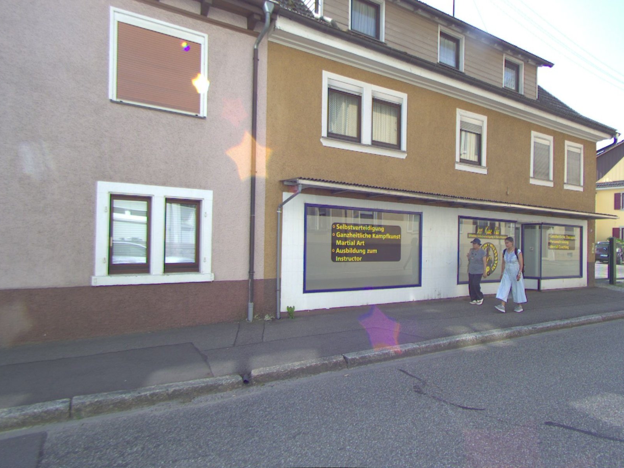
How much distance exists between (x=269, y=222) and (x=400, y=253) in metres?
3.61

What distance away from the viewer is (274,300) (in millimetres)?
7283

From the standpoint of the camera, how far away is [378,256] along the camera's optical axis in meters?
8.61

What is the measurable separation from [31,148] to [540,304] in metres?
10.4

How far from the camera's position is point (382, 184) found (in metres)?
8.65

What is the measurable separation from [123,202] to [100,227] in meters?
0.55

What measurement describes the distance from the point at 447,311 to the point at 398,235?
2017 mm

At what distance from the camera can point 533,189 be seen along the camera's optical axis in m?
11.6

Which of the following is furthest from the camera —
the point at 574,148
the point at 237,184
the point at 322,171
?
the point at 574,148

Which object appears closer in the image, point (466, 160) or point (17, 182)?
point (17, 182)

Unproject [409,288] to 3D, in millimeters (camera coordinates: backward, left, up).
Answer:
(-9013, -2317, -1249)

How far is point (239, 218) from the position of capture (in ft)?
23.1

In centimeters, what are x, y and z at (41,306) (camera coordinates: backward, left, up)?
(-564, 383, -100)

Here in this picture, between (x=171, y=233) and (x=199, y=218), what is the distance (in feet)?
1.74

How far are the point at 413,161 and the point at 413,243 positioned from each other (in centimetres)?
190

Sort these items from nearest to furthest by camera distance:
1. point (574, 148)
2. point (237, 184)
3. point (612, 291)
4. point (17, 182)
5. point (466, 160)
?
1. point (17, 182)
2. point (237, 184)
3. point (466, 160)
4. point (612, 291)
5. point (574, 148)

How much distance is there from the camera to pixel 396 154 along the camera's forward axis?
8.81 metres

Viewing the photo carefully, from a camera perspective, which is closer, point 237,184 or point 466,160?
point 237,184

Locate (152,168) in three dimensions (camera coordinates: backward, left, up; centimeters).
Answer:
(-633, 256, 101)

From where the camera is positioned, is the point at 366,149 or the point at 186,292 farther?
the point at 366,149

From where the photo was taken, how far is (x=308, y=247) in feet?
25.3

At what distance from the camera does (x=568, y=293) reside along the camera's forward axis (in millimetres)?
10822

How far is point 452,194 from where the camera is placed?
9822 mm
